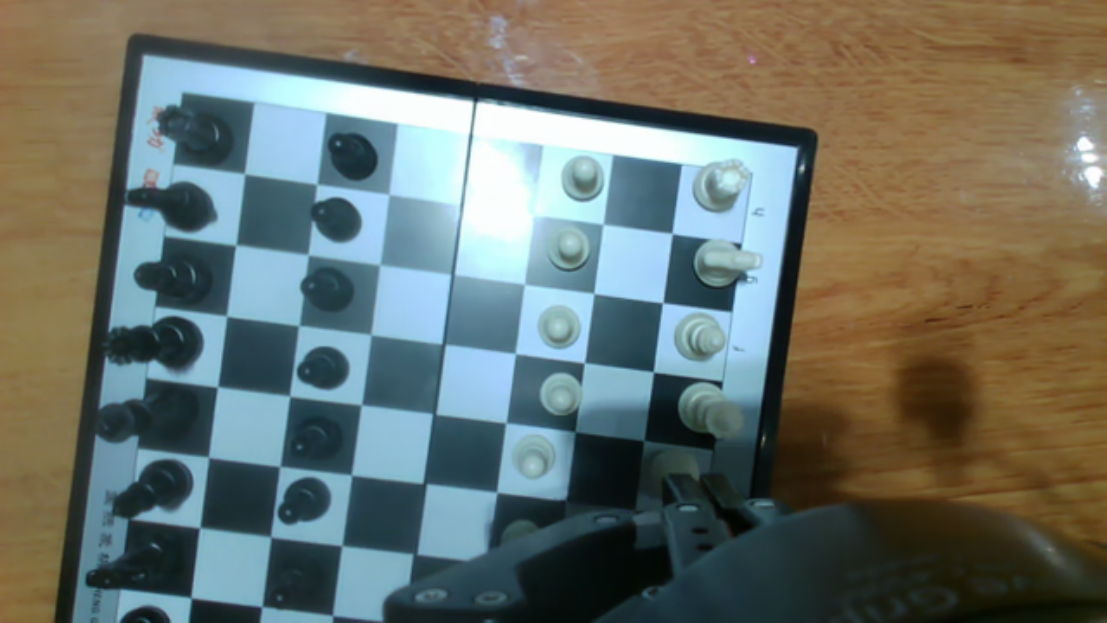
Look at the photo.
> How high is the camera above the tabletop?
Around 26.6 centimetres
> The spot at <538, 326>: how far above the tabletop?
Around 1.6 centimetres
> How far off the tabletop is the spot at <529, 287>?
Around 1.5 centimetres
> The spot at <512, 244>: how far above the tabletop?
Around 1.5 centimetres
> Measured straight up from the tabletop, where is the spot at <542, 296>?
Around 1.5 centimetres
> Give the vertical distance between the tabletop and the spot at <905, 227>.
Around 0.0 centimetres
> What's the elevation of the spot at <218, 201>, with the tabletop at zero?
Around 1.5 centimetres
